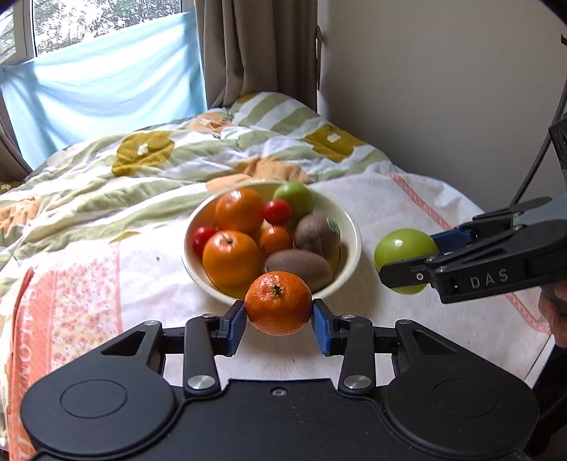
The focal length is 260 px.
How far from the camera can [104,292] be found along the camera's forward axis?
264 mm

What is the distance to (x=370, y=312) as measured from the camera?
255mm

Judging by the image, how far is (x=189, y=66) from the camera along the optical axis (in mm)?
1118

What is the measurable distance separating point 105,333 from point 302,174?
0.65 m

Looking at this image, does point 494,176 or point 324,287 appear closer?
point 324,287

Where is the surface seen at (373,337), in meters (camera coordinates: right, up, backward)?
(0.033, -0.032, -0.086)

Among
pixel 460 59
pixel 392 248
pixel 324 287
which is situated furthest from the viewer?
pixel 460 59

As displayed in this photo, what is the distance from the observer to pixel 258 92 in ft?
3.62

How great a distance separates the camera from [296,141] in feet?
2.75

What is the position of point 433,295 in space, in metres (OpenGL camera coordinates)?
(0.179, -0.058, -0.267)

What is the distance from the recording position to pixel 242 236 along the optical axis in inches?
10.36

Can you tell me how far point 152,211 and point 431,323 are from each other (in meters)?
0.66

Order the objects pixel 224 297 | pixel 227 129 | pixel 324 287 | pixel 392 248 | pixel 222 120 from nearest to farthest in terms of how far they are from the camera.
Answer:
pixel 392 248 < pixel 224 297 < pixel 324 287 < pixel 227 129 < pixel 222 120

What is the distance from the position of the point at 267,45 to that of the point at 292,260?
3.973 feet

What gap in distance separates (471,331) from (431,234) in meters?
0.16

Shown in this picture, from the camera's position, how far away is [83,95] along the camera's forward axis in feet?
3.05

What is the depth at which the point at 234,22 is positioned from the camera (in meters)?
0.83

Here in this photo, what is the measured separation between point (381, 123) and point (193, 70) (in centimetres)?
100.1

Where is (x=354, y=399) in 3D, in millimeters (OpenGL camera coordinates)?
(19, -38, -56)

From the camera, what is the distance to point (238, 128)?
3.146 ft

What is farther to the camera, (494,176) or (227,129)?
(227,129)

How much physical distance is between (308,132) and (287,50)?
23.55 inches

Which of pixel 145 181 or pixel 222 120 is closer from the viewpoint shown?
pixel 145 181
